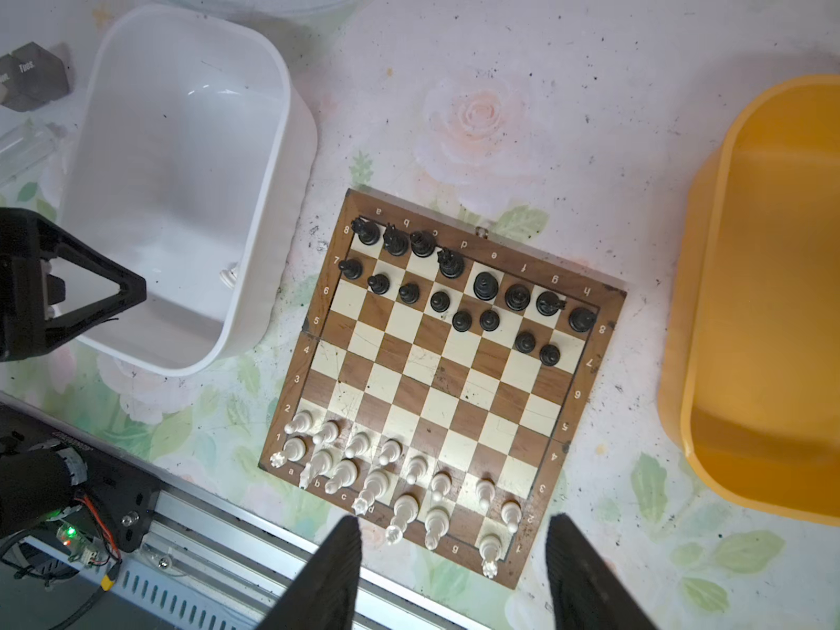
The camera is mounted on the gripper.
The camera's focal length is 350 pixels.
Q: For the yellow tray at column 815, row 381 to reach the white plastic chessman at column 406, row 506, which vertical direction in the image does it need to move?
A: Down.
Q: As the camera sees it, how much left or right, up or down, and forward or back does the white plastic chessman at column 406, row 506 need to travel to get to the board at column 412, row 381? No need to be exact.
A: Right 0 centimetres, then up 9 centimetres, then forward 1 centimetre.
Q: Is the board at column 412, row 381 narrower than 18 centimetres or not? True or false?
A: False.
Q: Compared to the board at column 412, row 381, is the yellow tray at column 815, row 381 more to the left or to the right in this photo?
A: Right.
